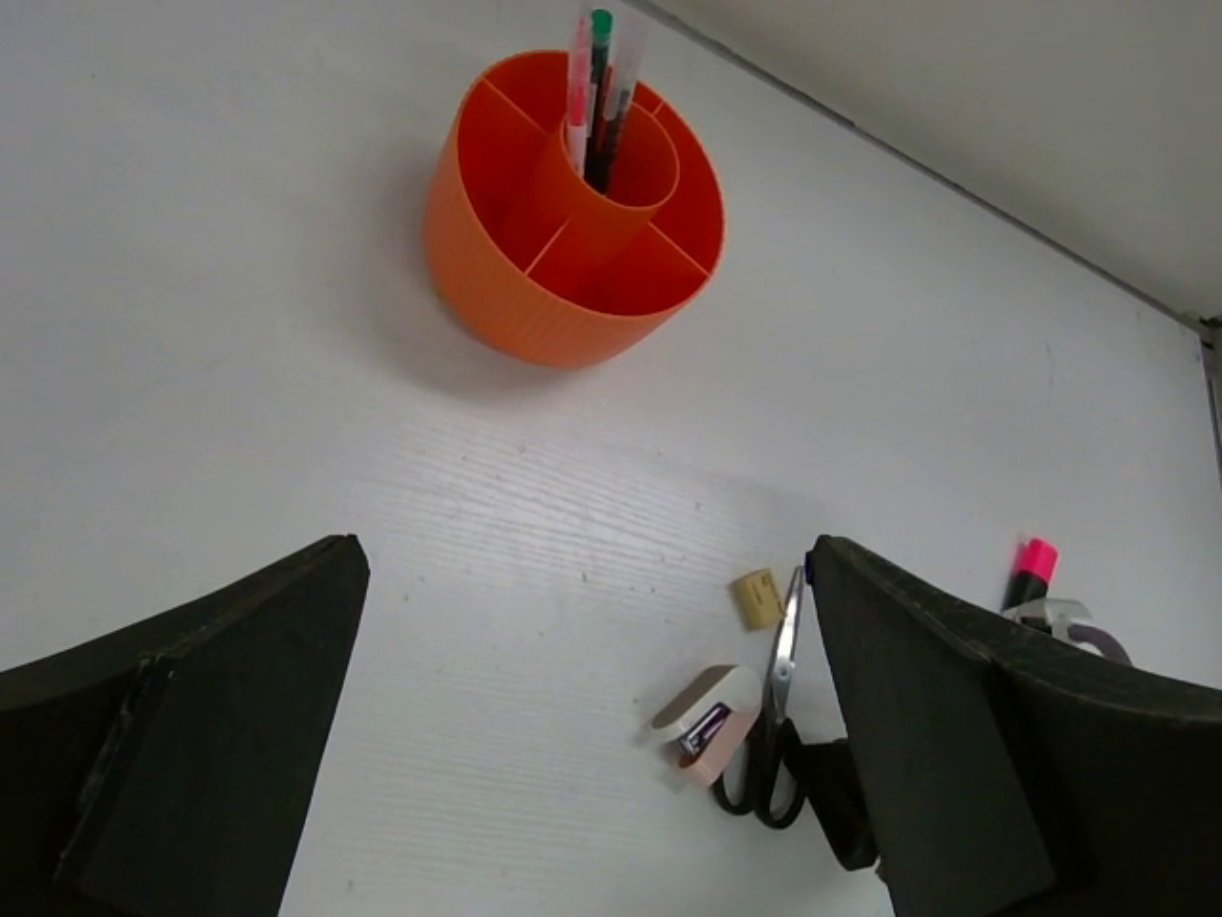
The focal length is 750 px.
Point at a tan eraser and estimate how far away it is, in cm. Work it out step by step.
Position in the image: (757, 593)
Endpoints: (749, 573), (767, 625)
Size in pixels = √((767 − 749)² + (625 − 573)²) = 55 px
Actual size ≈ 3.3 cm
Depth = focal length × actual size ÷ size in pixels = 750 × 3.3 ÷ 55 = 45.0 cm
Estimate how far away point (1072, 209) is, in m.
0.71
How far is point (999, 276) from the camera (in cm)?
66.9
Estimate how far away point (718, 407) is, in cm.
48.7
